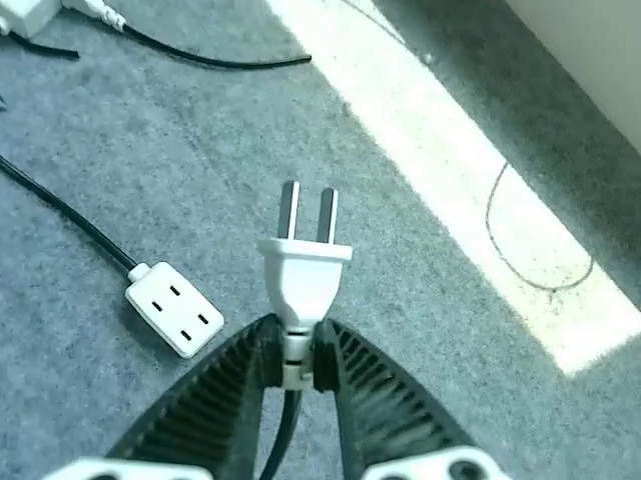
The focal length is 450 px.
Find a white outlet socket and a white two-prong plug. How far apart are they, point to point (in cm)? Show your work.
White outlet socket: at (174, 309), depth ~ 23.9 cm
White two-prong plug: at (304, 265), depth ~ 12.7 cm
Gap across the image ~ 8.1 cm
Depth gap = 23.9 - 12.7 = 11.2 cm
Total distance = sqrt(gap across the image**2 + depth gap**2) = sqrt(8.1**2 + 11.2**2) = 13.8 cm
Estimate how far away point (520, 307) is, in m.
0.314
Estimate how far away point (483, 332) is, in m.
0.301
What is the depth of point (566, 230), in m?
0.343
